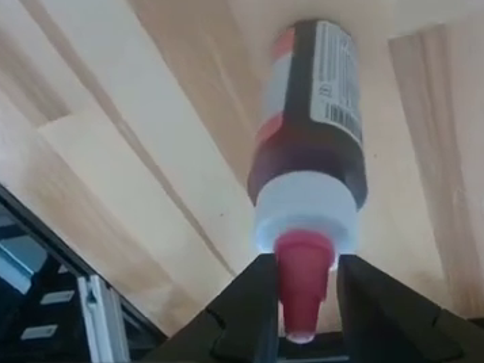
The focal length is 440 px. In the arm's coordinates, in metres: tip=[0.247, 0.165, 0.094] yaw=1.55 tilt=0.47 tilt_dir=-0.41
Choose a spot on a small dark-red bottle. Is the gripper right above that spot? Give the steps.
Small dark-red bottle: pixel (304, 110)
Spot straight below the gripper: (307, 268)
Gap right in the image ≈ -0.007 m
Gap up in the image ≈ 0.018 m
Image right, in the arm's axes = (cos(yaw), sin(yaw)) = (cos(1.55), sin(1.55)) = (0.021, 1.000)
Image up, in the arm's axes = (-sin(yaw), cos(yaw)) = (-1.000, 0.021)
Move = gap right * image right + gap up * image up = -0.007 * (0.021, 1.000) + 0.018 * (-1.000, 0.021) = (-0.018, -0.007) m
Target = tip + move = (0.247, 0.165) + (-0.018, -0.007) = (0.229, 0.158) m
Length of the move = sqrt((-0.018)^2 + (-0.007)^2) = 0.019 m
Lined up (within 0.02 m)? 0.019 < 0.02, so yes
